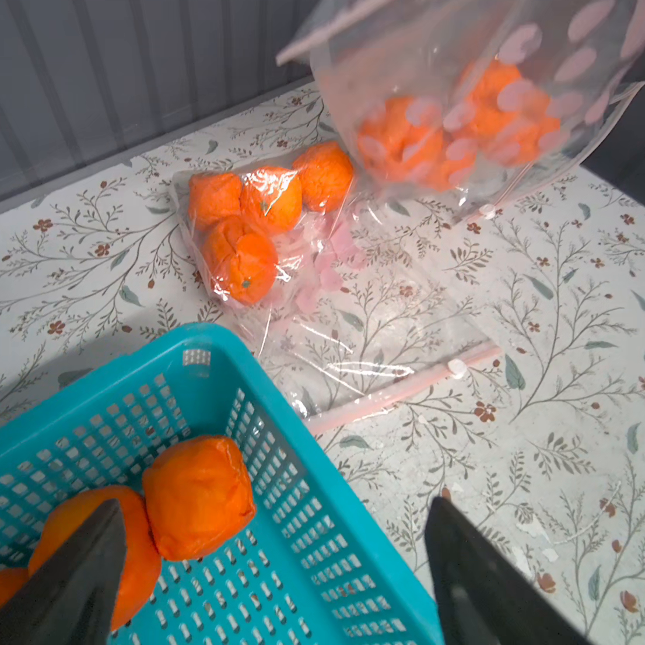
[INFO] gripper approach offset of the teal basket near (309, 578): 9.1 centimeters.
[INFO] the teal basket near (309, 578) alignment move from the tool axis: 2.4 centimeters right, 18.7 centimeters down.
[INFO] the orange near (197, 480) camera depth: 23.9 centimeters.
